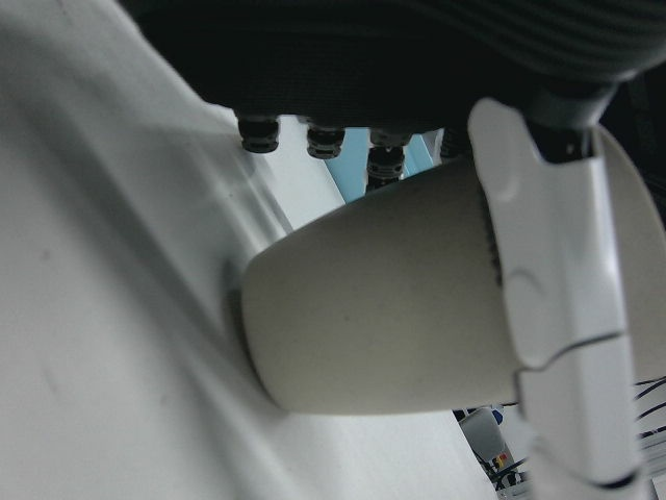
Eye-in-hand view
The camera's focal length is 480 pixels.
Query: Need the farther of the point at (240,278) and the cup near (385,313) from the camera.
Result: The point at (240,278)
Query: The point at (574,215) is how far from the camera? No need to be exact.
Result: Approximately 7 centimetres
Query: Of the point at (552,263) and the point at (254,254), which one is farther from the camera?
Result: The point at (254,254)
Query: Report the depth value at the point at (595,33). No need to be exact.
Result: Approximately 6 centimetres
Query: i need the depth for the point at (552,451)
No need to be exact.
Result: Approximately 9 centimetres
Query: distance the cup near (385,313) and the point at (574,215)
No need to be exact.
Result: Approximately 5 centimetres
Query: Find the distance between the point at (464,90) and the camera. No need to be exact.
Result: Approximately 9 centimetres
